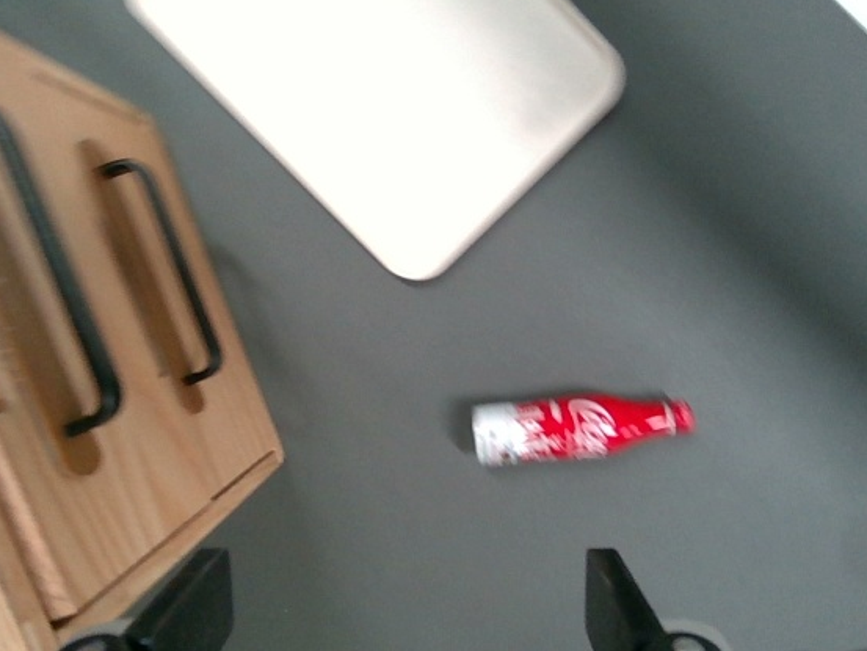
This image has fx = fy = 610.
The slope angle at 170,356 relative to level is 89 deg.
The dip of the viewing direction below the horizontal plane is 84 deg.
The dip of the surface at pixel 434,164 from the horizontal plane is 0 deg.
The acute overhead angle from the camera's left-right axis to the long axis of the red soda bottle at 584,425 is 6 deg.
